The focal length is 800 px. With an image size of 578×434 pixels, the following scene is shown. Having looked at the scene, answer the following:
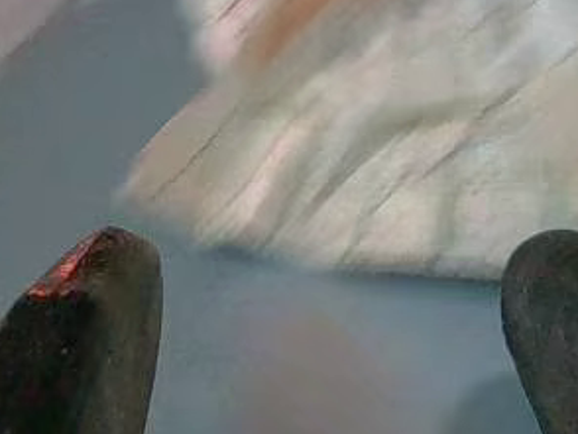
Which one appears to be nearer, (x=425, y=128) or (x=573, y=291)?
(x=573, y=291)

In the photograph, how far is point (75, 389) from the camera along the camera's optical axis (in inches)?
2.62

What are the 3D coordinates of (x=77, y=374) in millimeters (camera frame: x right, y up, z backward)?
(-18, -13, -68)

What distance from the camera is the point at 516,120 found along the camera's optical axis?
0.125 meters

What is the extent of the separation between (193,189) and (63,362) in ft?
0.266

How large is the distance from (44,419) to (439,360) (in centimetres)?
6.3

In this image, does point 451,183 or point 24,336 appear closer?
point 24,336

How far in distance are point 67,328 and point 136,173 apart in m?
0.087

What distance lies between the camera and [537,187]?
0.118 m

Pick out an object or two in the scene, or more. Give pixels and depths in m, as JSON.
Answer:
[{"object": "paper", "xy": [523, 116], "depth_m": 0.125}]

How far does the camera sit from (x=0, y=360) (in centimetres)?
6.8

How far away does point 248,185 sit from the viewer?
0.140 m

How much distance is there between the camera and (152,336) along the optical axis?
0.099m

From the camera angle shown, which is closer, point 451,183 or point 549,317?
point 549,317

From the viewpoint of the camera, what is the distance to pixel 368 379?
113 mm

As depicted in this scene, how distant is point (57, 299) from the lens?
2.95 inches

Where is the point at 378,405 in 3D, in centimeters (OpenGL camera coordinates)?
(1.2, -2.6, -11.0)

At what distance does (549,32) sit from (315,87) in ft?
0.141
